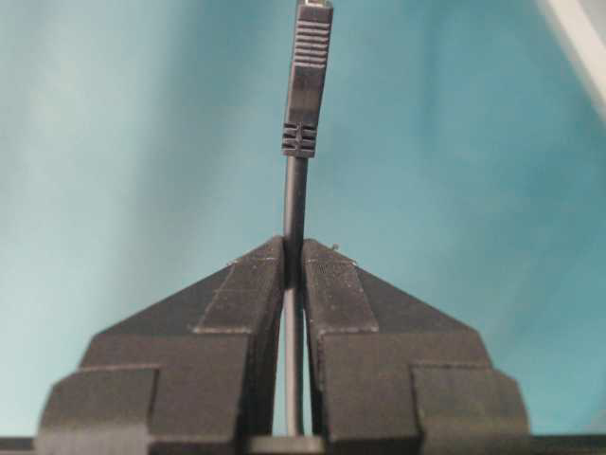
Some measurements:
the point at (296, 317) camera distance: 16cm
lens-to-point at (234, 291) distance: 11cm
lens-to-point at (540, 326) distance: 36cm
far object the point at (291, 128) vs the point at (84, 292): the point at (84, 292)
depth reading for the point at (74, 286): 31cm
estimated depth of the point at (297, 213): 16cm
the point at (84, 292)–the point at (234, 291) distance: 23cm
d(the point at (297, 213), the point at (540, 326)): 25cm
